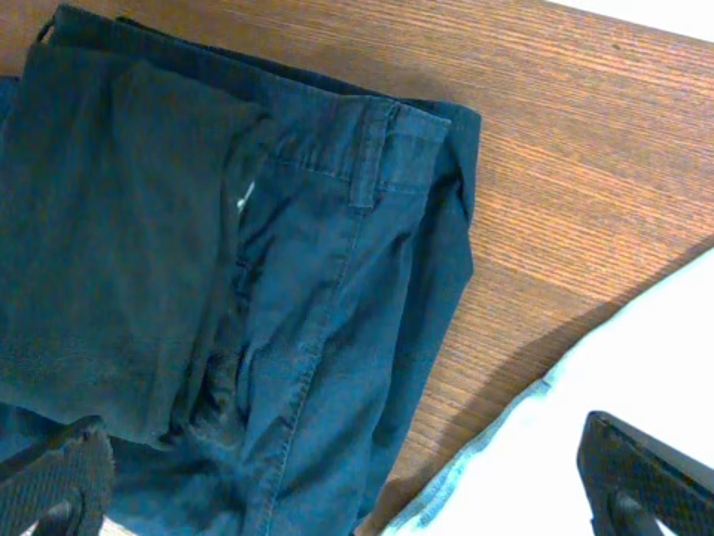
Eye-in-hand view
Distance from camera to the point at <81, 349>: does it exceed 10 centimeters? Yes
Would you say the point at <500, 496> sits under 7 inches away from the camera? No
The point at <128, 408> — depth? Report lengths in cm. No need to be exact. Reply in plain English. The estimated depth of the point at <128, 408> from the camera is 20 centimeters.
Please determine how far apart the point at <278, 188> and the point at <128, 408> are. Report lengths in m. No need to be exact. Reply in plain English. The vector from the point at <278, 188> to the point at <128, 408> has a length of 0.12 meters.
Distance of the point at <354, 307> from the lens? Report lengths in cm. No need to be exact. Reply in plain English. From the viewpoint of this photo, the point at <354, 307> is 22 centimeters away.
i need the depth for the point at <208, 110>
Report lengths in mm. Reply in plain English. From the lens, the point at <208, 110> is about 206 millimeters away.
